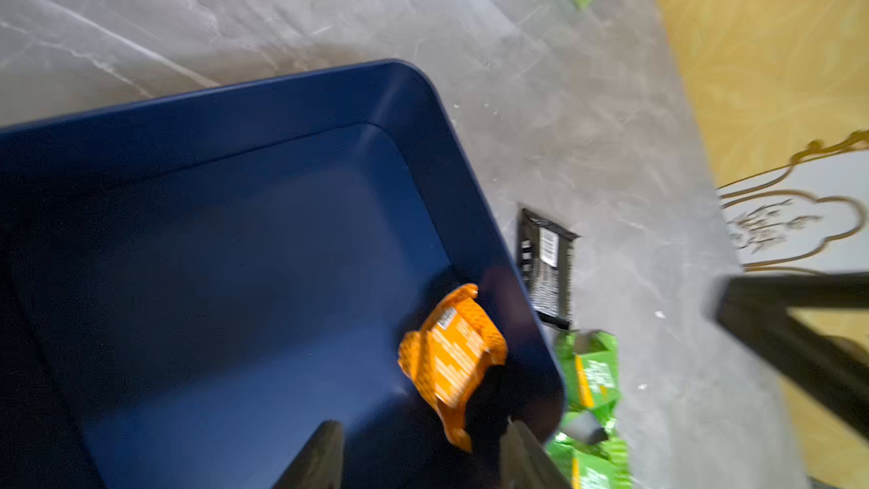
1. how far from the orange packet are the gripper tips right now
approx. 3.4 inches
